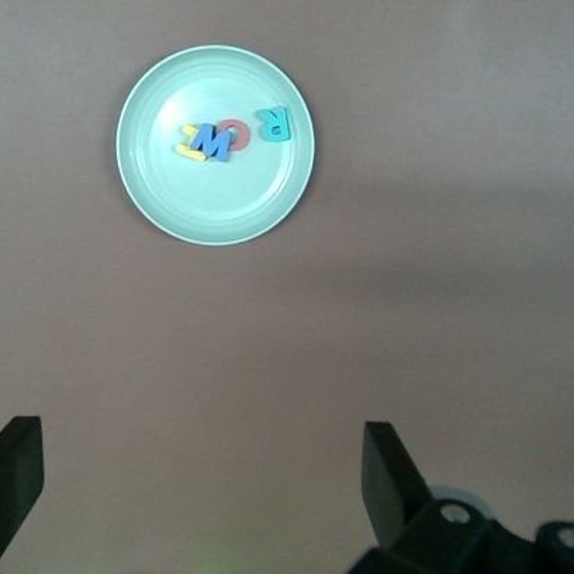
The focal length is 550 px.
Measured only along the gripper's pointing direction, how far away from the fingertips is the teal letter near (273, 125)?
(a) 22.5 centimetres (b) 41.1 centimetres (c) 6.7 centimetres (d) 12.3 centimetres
(b) 41.1 centimetres
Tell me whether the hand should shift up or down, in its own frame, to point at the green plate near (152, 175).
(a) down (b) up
(b) up
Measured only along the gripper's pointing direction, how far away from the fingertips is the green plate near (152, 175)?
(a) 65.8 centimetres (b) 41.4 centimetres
(b) 41.4 centimetres
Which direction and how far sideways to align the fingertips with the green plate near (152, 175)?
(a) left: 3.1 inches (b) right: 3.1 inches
(a) left: 3.1 inches
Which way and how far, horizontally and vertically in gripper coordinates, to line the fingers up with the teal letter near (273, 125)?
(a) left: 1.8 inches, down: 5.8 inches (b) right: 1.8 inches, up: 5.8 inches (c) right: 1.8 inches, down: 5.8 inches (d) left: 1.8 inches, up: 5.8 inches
(b) right: 1.8 inches, up: 5.8 inches
